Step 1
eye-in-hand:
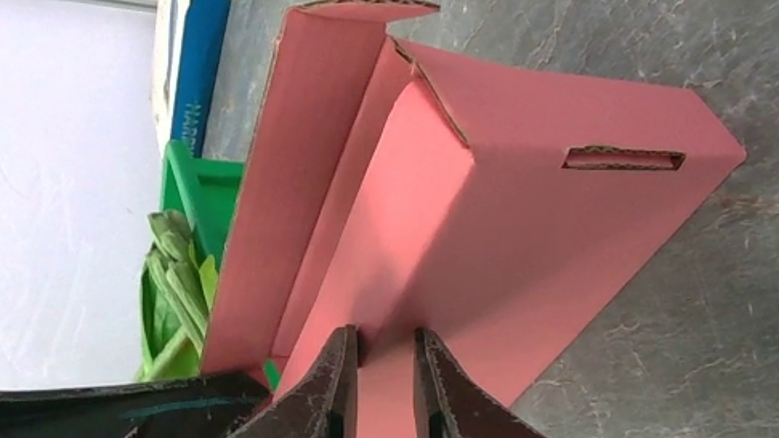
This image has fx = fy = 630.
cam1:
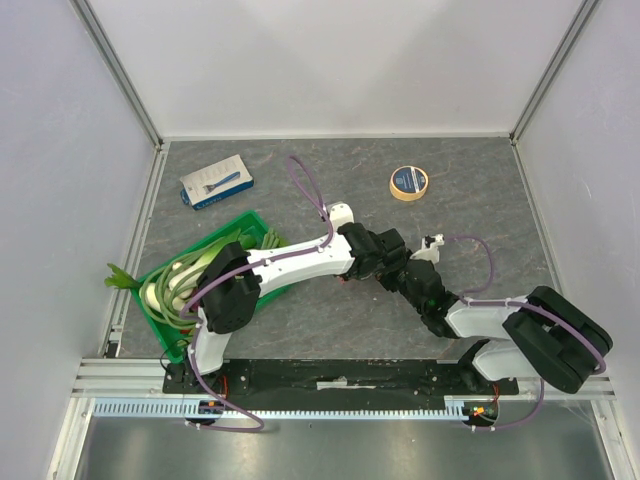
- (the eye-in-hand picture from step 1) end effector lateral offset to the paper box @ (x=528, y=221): right by 1 inch
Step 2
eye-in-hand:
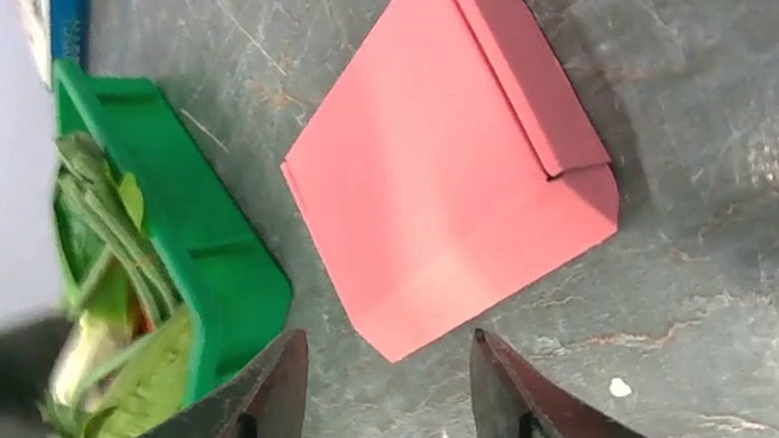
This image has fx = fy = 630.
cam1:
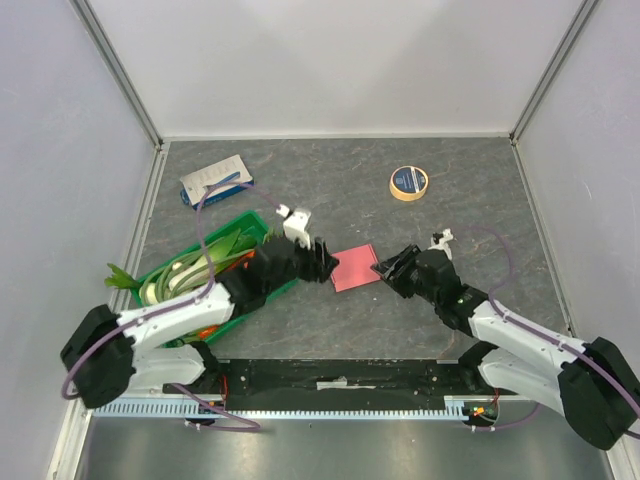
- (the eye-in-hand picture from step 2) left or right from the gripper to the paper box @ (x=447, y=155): right
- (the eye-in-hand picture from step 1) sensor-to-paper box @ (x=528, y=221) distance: 5 inches
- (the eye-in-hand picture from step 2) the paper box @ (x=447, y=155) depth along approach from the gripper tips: 3 inches
